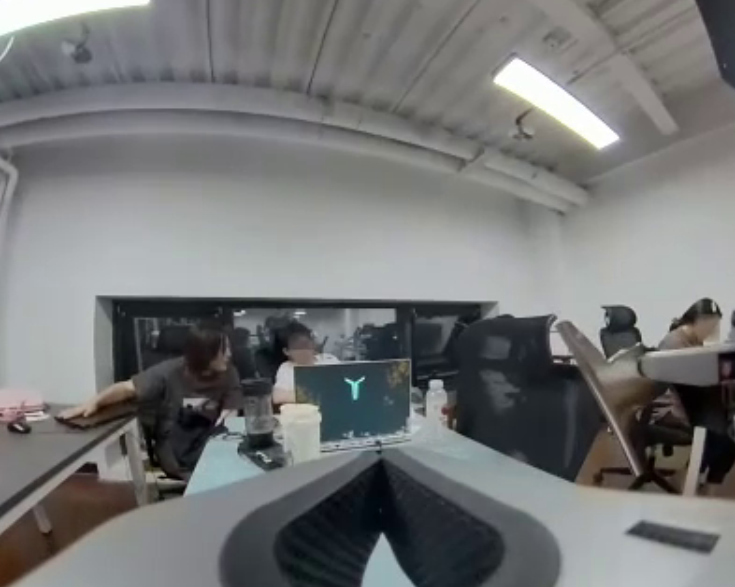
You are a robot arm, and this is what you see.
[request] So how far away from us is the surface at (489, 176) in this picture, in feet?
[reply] 7.2
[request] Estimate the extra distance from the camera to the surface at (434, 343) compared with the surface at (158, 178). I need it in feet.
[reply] 3.0
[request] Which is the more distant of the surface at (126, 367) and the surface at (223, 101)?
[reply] surface at (126, 367)
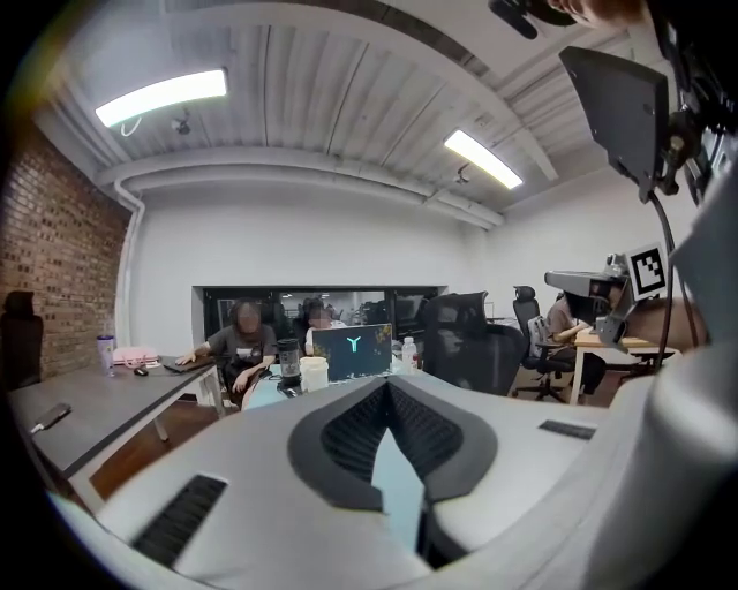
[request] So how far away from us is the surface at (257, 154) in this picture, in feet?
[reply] 3.6
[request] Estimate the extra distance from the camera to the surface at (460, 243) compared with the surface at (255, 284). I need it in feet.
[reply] 4.3
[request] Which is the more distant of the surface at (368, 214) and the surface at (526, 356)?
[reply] surface at (368, 214)
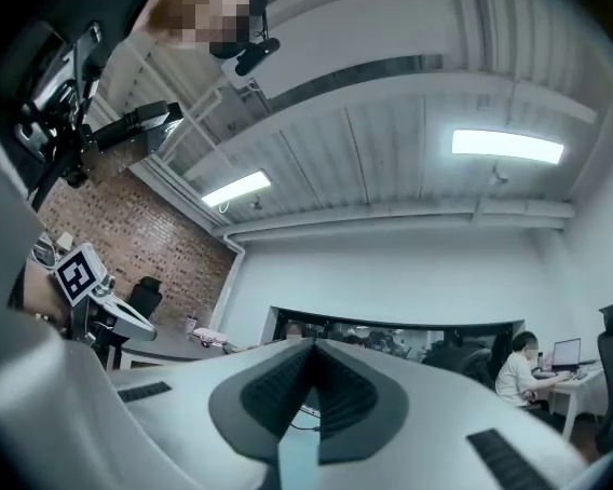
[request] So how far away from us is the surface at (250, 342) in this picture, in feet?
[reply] 6.8
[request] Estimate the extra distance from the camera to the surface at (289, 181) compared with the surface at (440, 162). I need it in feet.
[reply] 2.6
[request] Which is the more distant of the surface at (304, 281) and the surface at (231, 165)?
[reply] surface at (304, 281)
